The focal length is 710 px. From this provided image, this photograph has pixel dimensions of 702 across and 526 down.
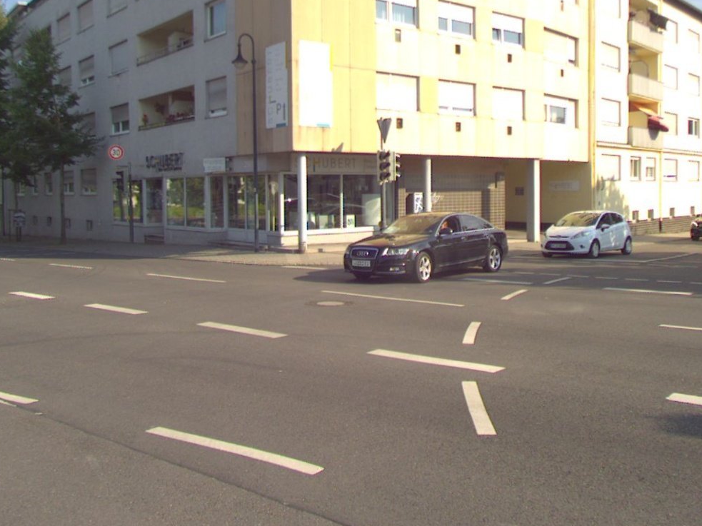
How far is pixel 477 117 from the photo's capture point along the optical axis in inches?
1028

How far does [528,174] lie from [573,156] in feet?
11.9

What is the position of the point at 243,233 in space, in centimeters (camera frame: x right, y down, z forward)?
(-381, -106, 2534)

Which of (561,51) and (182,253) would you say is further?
(561,51)

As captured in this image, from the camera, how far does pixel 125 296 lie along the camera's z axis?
1294 centimetres

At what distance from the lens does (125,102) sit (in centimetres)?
3162

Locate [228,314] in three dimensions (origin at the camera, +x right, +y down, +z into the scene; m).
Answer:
(-1.76, 0.70, 10.31)

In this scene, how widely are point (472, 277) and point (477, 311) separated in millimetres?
5238

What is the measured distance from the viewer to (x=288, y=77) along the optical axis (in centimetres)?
2106

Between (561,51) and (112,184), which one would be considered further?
(112,184)

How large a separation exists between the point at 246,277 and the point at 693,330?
9.82 metres

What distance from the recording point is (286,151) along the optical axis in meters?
22.1

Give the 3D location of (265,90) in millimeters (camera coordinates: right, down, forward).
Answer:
(-2693, -5278, 22112)

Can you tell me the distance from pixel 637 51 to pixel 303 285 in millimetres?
31737

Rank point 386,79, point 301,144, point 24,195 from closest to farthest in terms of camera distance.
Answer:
1. point 301,144
2. point 386,79
3. point 24,195

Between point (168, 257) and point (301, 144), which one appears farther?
point (168, 257)

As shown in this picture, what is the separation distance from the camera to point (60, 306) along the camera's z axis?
449 inches

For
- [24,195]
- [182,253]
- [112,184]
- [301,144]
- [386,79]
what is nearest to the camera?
[301,144]

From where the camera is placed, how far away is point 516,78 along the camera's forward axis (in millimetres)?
27330

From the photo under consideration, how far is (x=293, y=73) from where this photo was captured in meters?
21.0

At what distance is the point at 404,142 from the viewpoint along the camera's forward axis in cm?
2388

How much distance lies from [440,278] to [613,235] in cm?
933

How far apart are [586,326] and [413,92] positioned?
650 inches
